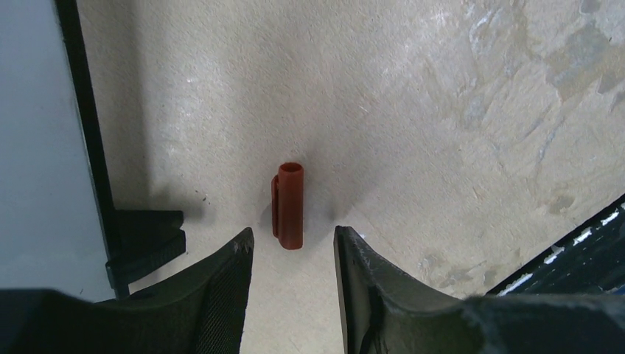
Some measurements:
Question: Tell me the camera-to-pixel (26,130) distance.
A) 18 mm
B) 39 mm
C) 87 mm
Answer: C

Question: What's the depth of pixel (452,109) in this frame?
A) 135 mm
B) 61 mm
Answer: A

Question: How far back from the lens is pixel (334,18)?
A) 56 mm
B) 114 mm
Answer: B

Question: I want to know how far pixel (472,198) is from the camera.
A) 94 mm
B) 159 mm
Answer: B

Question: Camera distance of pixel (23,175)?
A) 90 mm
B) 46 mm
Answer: A

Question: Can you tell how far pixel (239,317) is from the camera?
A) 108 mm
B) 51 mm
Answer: A

